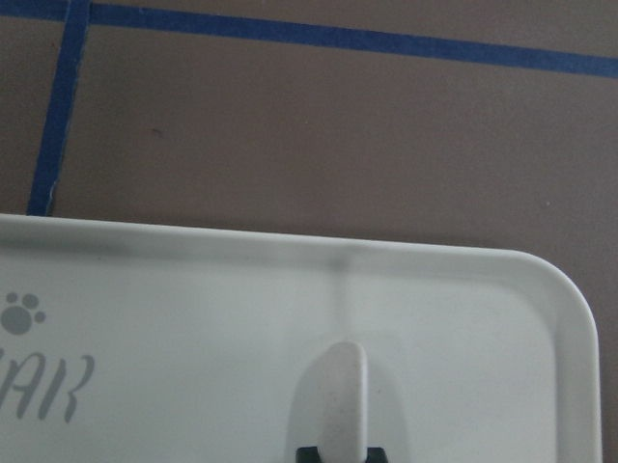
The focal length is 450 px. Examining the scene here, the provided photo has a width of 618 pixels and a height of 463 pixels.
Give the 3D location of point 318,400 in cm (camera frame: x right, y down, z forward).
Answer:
(0.3, 6.2, 16.7)

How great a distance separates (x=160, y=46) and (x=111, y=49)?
2.0cm

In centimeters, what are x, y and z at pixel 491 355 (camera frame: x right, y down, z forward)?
(7.0, 4.7, 17.4)

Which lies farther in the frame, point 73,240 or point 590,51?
point 590,51

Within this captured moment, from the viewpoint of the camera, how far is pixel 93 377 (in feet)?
0.540

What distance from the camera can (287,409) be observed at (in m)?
0.167

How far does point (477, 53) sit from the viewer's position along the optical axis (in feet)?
0.650

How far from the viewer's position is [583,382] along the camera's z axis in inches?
6.69

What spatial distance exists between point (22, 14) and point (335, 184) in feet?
0.497

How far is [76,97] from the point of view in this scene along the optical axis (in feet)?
0.605

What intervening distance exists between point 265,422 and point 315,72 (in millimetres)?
142

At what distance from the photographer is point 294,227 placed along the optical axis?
0.180 metres

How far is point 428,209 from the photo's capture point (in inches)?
7.27

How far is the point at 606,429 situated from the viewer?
173 mm

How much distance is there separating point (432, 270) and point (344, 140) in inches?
2.53

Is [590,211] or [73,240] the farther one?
[590,211]

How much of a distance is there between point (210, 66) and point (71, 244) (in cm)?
9.1

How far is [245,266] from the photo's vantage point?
0.174 meters

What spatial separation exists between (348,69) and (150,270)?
0.117m

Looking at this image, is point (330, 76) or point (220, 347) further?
point (330, 76)

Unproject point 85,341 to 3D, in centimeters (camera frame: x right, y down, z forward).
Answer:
(-8.3, 4.0, 16.7)
